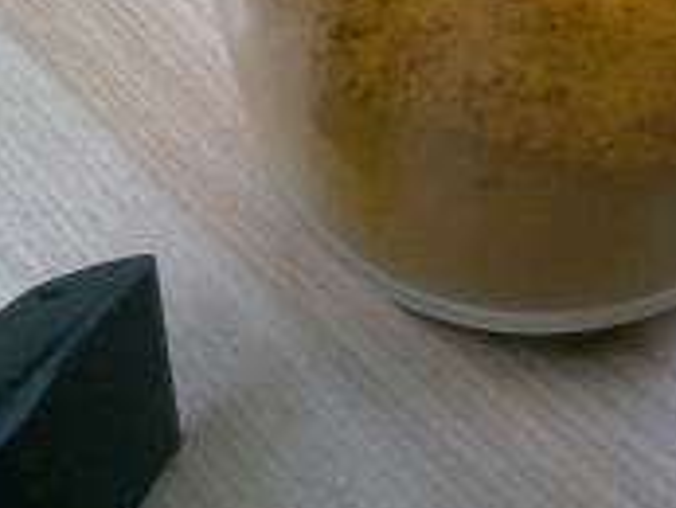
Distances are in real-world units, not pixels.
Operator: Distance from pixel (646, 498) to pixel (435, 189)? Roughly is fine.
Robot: 5 centimetres
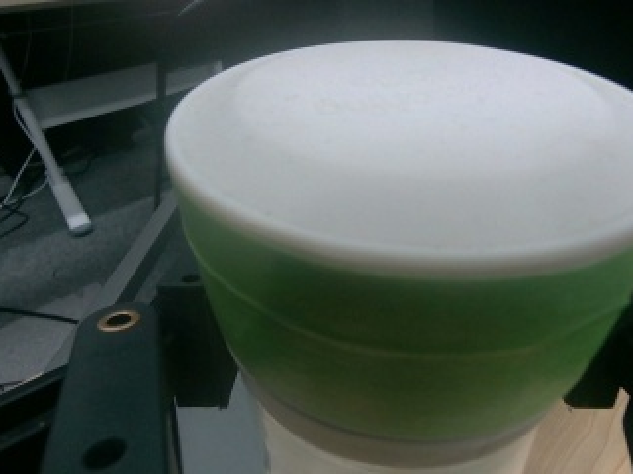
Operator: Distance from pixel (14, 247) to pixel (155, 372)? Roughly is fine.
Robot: 174 centimetres
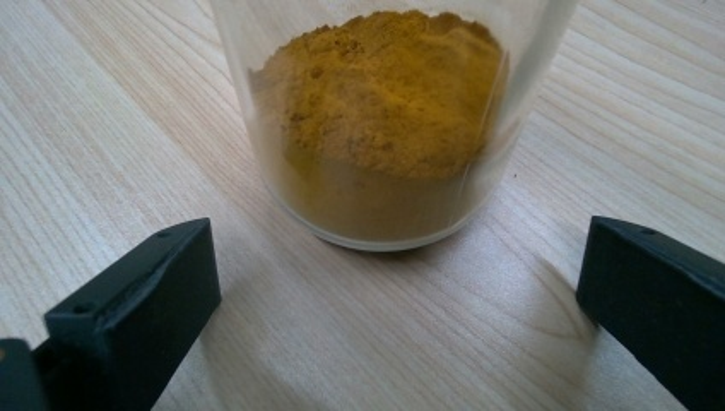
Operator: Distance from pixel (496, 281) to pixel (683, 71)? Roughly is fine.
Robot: 11 centimetres
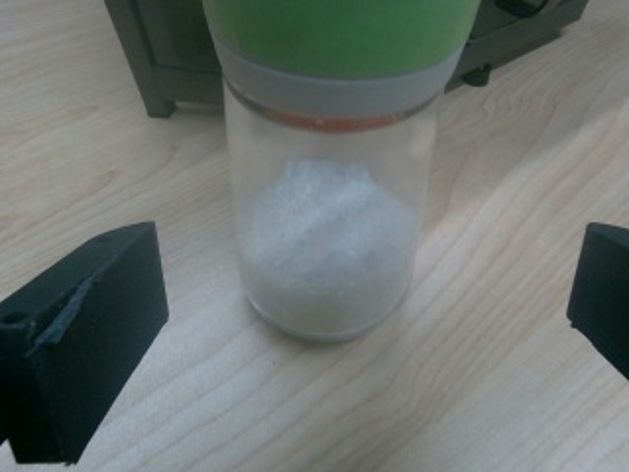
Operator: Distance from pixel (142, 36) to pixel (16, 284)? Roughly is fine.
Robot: 13 centimetres
